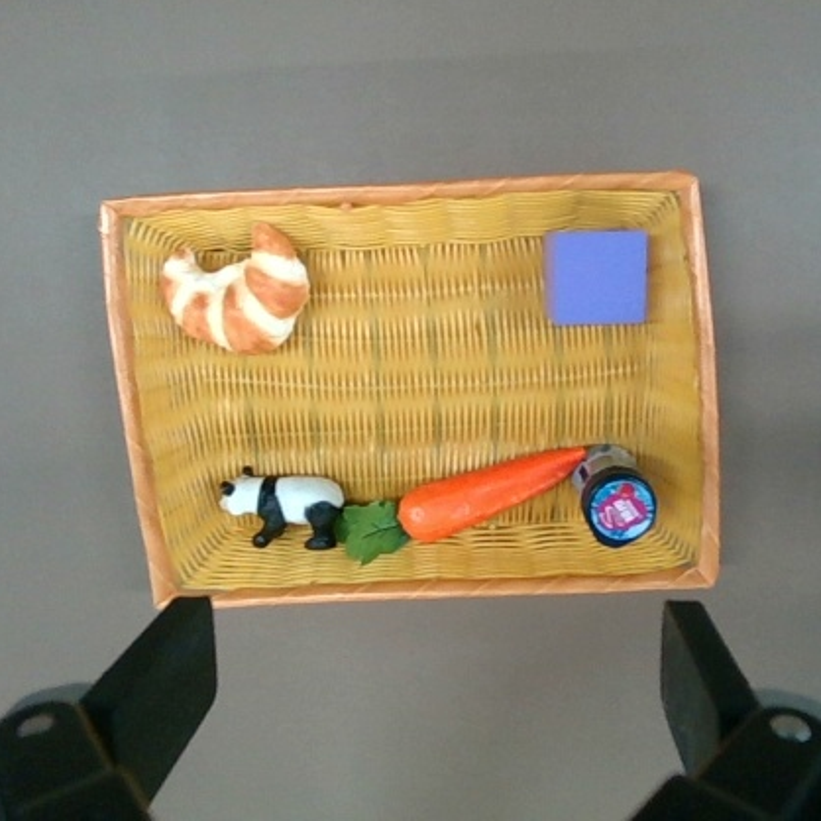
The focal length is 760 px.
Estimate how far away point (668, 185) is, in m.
0.500
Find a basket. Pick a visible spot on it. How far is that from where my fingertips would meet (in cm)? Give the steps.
Where the fingertips would meet: pixel (437, 645), depth ≈ 16.4 cm
Basket: pixel (425, 368), depth ≈ 56.6 cm
Forward = object depth − fingertip depth = 56.6 − 16.4 = 40.2 cm
Right of the fingertips ≈ -3.4 cm
Down from the fingertips ≈ -5.5 cm
Distance = √(forward² + right² + down²) = √(40.2² + (-3.4)² + (-5.5)²) = 40.7 cm
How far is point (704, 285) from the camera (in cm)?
49.9
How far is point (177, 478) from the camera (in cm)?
54.4
